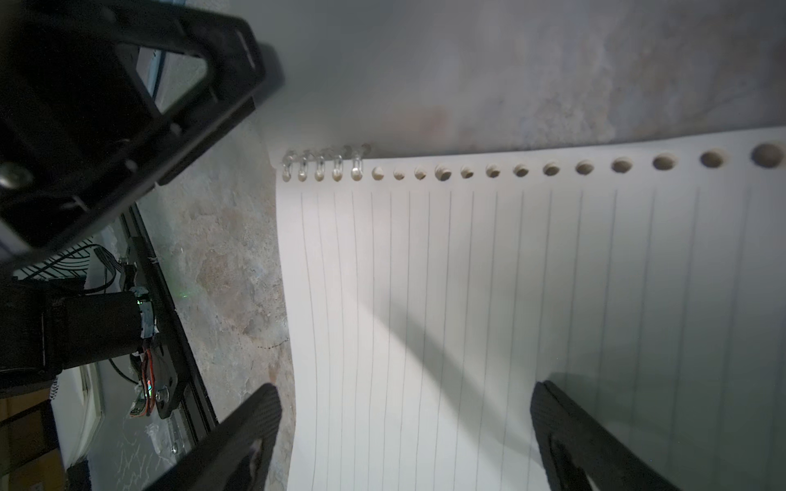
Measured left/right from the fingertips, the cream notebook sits 2.5 inches to the right.
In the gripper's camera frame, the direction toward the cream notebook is up.
